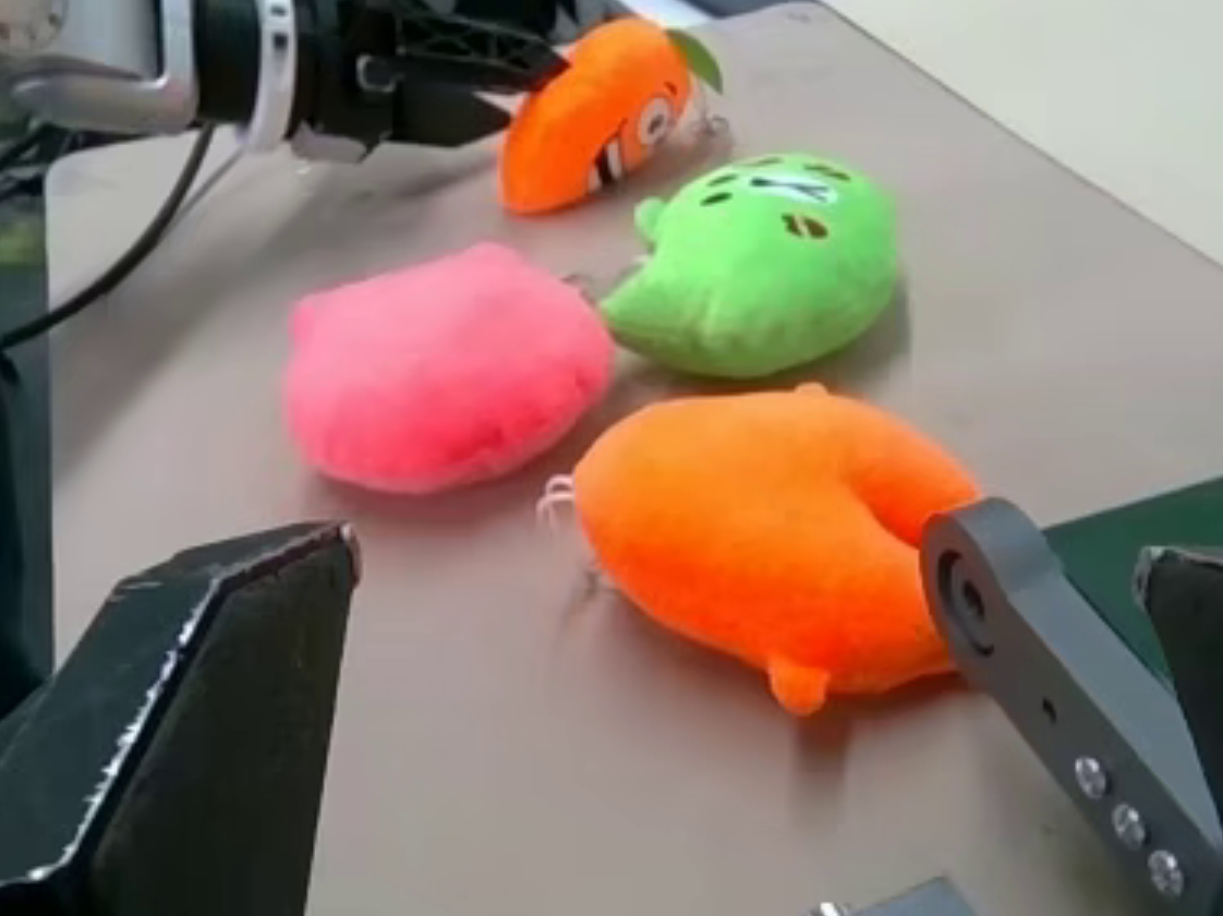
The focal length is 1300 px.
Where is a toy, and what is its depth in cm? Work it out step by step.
Location: (443, 371)
Edges: (287, 421), (600, 326)
Size in the image = sqrt((600 - 287)^2 + (421 - 326)^2) = 327 px
Real size: about 9.5 cm
Distance from the camera = focal length * real size / size in the image = 1300 * 9.5 / 327 = 37.8 cm
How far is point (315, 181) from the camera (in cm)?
54.6
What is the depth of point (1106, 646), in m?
0.241
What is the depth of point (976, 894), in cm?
27.2
